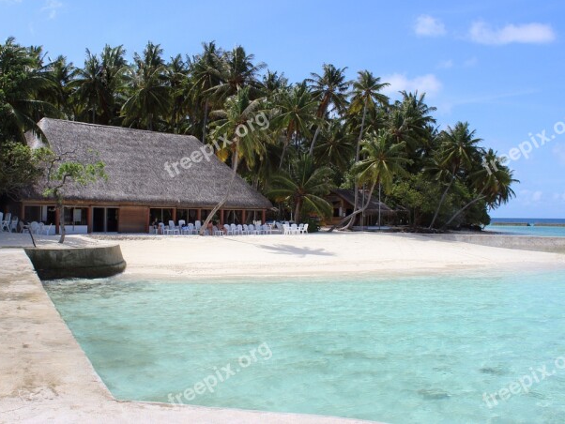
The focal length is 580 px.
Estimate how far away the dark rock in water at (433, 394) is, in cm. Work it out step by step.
Edges: (418, 393), (449, 394)
Real size ≈ 33.2 cm
Size in pixels = √((449 - 418)² + (394 - 393)²) = 31 px
Depth = focal length × real size / size in pixels = 580 × 33.2 / 31 = 621.2 cm
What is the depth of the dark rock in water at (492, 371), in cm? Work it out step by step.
Edges: (479, 370), (505, 371)
Real size ≈ 33.5 cm
Size in pixels = √((505 - 479)² + (371 - 370)²) = 26 px
Depth = focal length × real size / size in pixels = 580 × 33.5 / 26 = 747.3 cm
